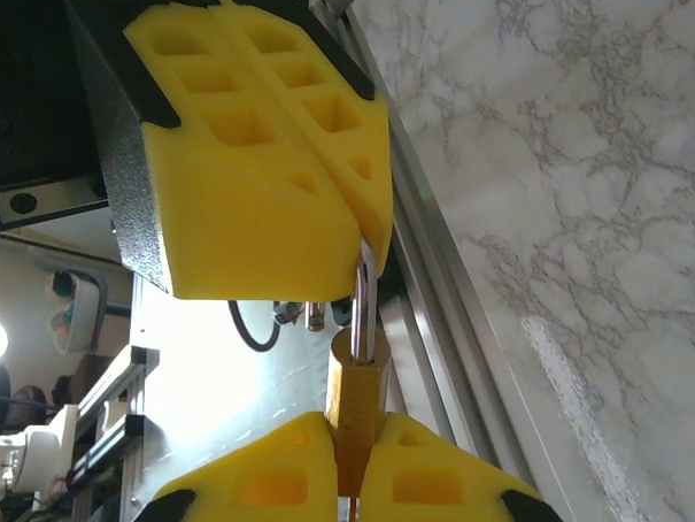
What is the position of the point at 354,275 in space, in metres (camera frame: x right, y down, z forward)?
(0.001, 0.002, 0.076)

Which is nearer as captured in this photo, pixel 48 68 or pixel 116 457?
pixel 48 68

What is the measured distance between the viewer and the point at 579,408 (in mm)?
219

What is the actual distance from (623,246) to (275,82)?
205 millimetres

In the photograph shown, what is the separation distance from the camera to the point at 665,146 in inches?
8.66

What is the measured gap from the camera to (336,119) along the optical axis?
9.4cm

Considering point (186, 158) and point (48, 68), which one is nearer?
point (186, 158)

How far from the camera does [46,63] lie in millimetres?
100

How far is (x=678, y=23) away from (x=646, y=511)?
234 millimetres

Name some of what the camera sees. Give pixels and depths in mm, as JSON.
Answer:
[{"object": "silver shackle", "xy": [365, 297], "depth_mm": 77}, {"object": "yellow padlock", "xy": [358, 391], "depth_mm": 78}]

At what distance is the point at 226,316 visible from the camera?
1.748 feet

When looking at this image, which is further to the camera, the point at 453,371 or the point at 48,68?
the point at 453,371

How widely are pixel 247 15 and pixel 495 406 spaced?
0.232 metres

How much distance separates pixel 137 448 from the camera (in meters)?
0.646

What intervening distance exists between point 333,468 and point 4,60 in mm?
106

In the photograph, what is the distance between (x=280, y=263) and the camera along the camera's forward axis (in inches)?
2.96

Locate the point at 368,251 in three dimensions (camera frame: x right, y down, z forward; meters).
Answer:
(0.003, -0.002, 0.074)

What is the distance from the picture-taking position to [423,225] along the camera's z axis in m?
0.332
